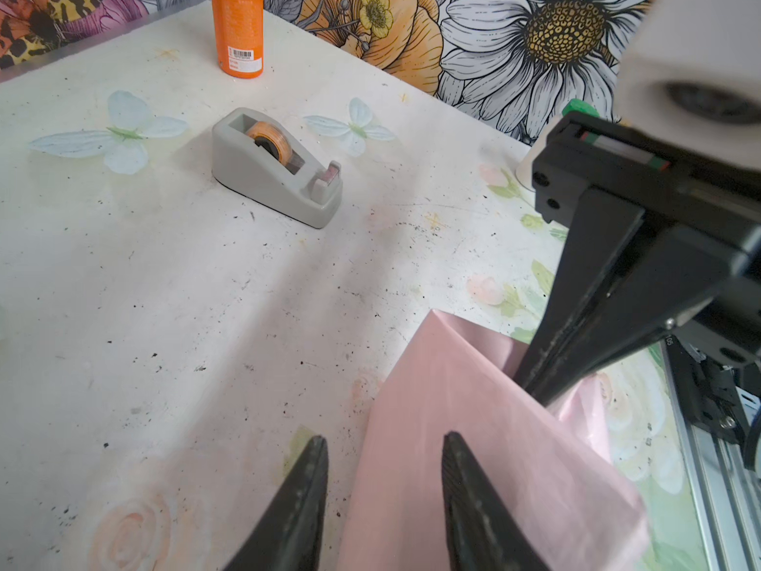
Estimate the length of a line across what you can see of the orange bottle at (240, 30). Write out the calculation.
Real size ≈ 5.3 cm
Edges: (215, 32), (263, 30)
Apparent size = √((263 − 215)² + (32 − 30)²) = 48 px
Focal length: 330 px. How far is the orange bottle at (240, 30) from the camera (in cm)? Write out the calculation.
Distance = focal length × real size ÷ apparent size = 330 × 5.3 ÷ 48 = 36.4 cm
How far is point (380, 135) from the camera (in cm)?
43.0
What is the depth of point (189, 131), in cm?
33.9
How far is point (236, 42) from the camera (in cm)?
37.8
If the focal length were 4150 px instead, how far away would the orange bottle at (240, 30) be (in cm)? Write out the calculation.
Distance = focal length × real size ÷ apparent size = 4150 × 5.3 ÷ 48 = 458.2 cm
